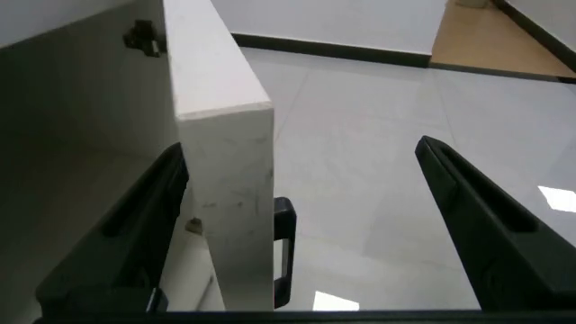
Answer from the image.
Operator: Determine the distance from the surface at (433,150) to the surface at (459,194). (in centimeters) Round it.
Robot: Around 2 cm
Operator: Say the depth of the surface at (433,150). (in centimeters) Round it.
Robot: Around 11 cm
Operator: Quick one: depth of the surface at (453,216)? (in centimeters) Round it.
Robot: Around 9 cm
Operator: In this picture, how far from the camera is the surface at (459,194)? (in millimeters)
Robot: Around 92 mm
